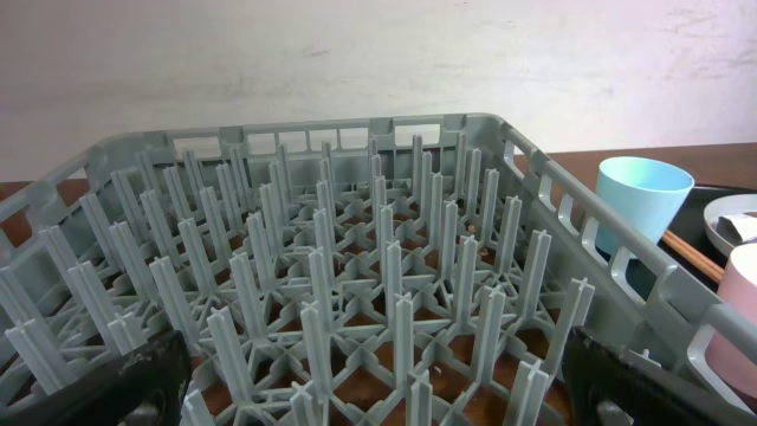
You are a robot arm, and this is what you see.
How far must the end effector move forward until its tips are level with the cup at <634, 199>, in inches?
9.6 in
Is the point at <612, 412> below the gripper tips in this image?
yes
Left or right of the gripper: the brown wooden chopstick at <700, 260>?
right
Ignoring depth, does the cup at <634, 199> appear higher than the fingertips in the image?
yes
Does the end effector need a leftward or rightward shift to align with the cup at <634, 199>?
right
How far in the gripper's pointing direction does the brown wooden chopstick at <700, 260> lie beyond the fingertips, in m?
0.244 m
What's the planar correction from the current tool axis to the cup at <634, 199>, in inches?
right: 9.1 in, then down: 2.7 in
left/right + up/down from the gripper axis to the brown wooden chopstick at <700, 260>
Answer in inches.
right: 12.4 in, then down: 5.2 in
